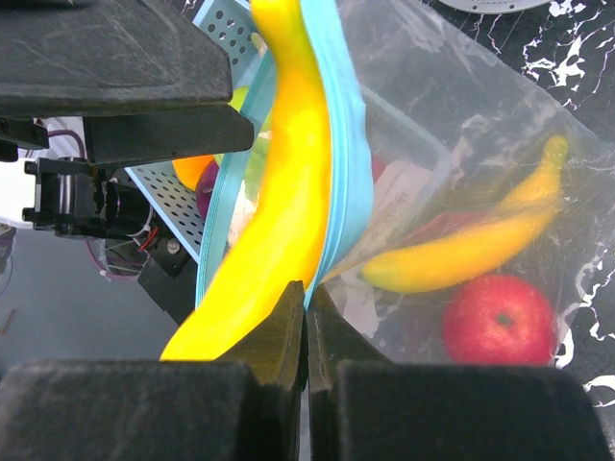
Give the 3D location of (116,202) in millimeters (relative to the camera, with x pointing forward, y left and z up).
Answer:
(475, 217, 32)

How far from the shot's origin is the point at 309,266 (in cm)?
13.8

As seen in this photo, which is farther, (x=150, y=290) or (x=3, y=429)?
(x=150, y=290)

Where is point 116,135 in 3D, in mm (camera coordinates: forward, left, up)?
(189, 86, 43)

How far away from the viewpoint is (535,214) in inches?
12.54

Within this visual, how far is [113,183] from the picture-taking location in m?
0.479

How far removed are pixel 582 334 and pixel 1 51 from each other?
0.361m

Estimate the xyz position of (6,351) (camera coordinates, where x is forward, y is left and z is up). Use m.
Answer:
(0.687, 0.501, -0.200)

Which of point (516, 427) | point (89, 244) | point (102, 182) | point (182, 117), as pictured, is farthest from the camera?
point (89, 244)

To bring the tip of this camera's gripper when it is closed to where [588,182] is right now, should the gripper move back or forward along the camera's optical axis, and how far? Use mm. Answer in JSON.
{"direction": "forward", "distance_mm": 158}

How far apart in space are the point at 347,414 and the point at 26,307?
0.790 metres

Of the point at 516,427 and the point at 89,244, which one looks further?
the point at 89,244

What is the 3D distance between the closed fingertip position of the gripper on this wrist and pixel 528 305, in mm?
236

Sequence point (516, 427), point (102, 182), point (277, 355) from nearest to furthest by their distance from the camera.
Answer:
point (516, 427), point (277, 355), point (102, 182)

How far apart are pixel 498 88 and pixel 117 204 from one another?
40.8 cm

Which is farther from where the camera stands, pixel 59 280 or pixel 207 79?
pixel 59 280

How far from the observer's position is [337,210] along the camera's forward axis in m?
0.123

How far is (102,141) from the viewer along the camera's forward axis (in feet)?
0.619

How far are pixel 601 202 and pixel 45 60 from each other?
34.7 cm

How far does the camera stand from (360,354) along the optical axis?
0.273 feet

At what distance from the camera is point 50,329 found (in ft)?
2.066

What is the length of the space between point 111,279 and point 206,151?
44.7cm

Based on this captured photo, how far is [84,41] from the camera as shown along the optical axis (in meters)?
0.092

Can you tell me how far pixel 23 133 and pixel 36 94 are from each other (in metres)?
0.087

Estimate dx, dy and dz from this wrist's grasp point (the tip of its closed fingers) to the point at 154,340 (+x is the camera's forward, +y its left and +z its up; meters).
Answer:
(0.370, 0.191, -0.117)

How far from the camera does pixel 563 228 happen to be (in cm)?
31.3

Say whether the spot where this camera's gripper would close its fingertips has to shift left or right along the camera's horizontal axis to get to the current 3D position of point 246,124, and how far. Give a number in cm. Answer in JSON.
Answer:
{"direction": "left", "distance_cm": 2.7}
